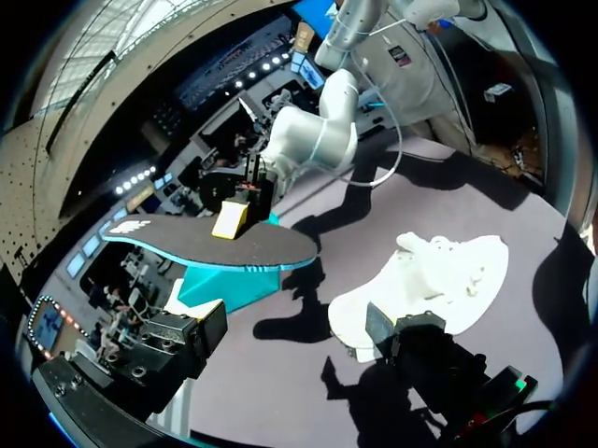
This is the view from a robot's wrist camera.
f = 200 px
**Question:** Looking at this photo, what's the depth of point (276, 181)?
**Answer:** It's roughly 0.318m from the lens.

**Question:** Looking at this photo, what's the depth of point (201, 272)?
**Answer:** It's roughly 0.647m from the lens.

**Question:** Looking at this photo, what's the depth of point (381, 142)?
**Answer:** It's roughly 0.735m from the lens.

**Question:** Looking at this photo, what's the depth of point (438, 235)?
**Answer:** It's roughly 0.311m from the lens.

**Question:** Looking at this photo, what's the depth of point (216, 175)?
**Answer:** It's roughly 0.259m from the lens.

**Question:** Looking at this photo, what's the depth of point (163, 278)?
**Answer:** It's roughly 3.878m from the lens.

